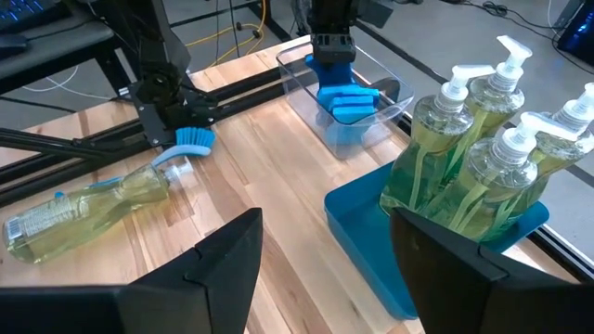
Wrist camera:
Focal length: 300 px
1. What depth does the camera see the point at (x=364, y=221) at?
That's 46.5 cm.
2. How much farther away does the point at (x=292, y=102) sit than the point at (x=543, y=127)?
Close to 36.4 cm.
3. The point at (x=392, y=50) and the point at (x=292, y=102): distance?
Around 199.9 cm, point to point.
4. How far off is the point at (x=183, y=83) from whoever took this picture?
61.2 cm from the camera.
